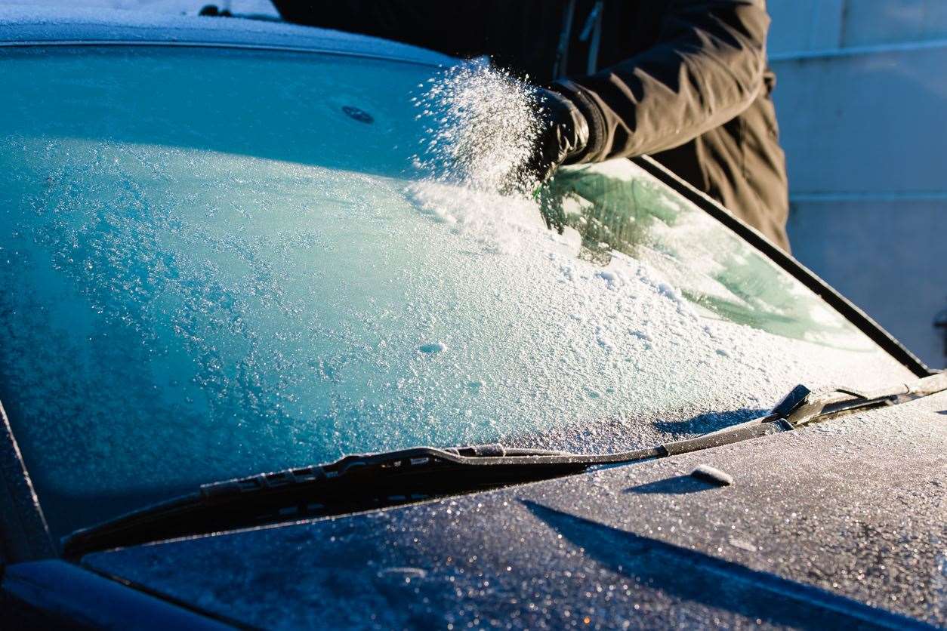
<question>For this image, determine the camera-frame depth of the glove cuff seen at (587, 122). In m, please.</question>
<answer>2.18 metres</answer>
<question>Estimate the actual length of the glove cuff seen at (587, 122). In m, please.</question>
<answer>0.11 metres</answer>
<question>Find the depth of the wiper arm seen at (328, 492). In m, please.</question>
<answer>1.53 metres</answer>
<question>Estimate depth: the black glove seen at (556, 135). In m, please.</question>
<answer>2.13 metres</answer>
